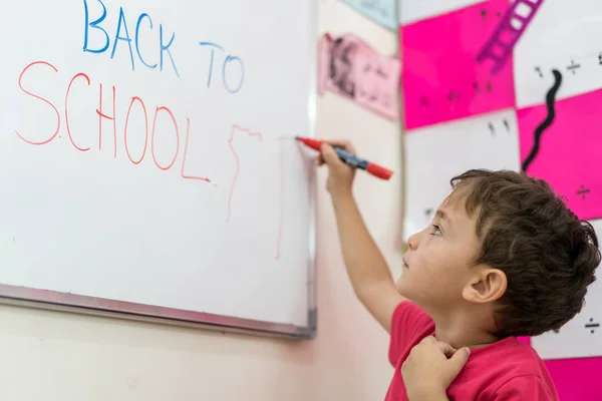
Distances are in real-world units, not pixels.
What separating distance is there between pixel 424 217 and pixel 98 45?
2.26ft

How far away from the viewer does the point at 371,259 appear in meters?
1.16

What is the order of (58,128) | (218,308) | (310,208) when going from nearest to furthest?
1. (58,128)
2. (218,308)
3. (310,208)

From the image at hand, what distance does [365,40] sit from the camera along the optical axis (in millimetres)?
1409

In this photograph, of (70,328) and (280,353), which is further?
(280,353)

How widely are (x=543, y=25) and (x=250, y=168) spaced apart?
0.58m

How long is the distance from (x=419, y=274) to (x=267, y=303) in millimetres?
257

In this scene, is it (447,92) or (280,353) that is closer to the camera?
(280,353)

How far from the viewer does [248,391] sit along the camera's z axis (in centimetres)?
105

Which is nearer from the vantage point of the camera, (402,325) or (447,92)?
(402,325)

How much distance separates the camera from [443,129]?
4.47 ft

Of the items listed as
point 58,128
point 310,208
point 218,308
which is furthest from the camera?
point 310,208

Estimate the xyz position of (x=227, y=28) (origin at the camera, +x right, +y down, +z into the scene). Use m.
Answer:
(-0.11, -0.26, 1.09)

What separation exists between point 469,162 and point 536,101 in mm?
159

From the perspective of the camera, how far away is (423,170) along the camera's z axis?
54.1 inches

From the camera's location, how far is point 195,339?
0.99 m

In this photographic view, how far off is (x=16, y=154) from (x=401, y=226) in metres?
0.78

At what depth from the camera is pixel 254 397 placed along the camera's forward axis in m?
1.06

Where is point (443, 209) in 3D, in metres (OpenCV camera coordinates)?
(0.19, 0.01, 0.97)

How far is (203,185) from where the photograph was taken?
40.0 inches

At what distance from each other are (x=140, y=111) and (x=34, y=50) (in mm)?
157

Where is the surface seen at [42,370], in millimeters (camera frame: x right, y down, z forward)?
(-293, 193, 826)

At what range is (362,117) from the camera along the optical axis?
1382mm
